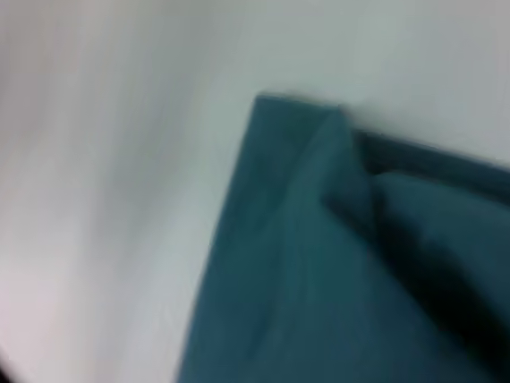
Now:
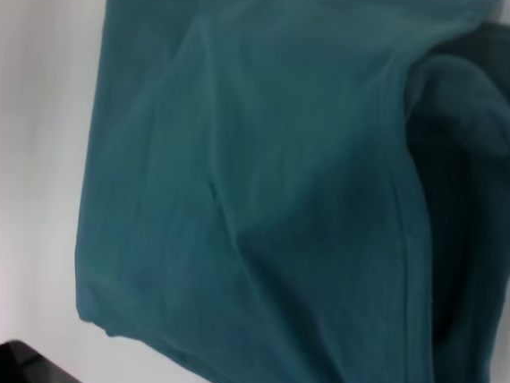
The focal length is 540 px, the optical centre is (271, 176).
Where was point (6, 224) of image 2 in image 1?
[98, 295]
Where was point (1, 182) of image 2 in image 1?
[102, 251]
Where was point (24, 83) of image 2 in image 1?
[150, 158]
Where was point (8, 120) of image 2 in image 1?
[124, 190]
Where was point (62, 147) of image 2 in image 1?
[177, 232]
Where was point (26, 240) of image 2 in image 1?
[116, 318]
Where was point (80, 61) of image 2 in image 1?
[216, 151]
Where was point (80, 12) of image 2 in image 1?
[226, 104]
